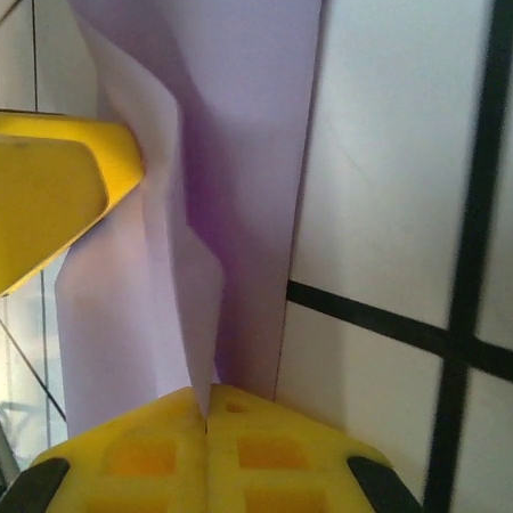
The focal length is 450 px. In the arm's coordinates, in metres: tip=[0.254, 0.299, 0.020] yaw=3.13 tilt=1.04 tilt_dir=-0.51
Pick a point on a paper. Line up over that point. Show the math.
Paper: pixel (229, 137)
Going straight down, the gripper lands at: (238, 400)
Gap right in the picture ≈ 0.002 m
Gap up in the picture ≈ 0.056 m
Picture right, in the arm's axes = (cos(yaw), sin(yaw)) = (cos(3.13), sin(3.13)) = (-1.000, 0.012)
Picture up, in the arm's axes = (-sin(yaw), cos(yaw)) = (-0.012, -1.000)
Move = gap right · picture right + gap up · picture up = 0.002 · (-1.000, 0.012) + 0.056 · (-0.012, -1.000) = (-0.003, -0.056) m
Goal = tip + move = (0.254, 0.299) + (-0.003, -0.056) = (0.251, 0.243) m
Distance to move = √((-0.003)² + (-0.056)²) = 0.056 m
Lined up to begin with (within 0.02 m)? 0.056 ≥ 0.02, so no
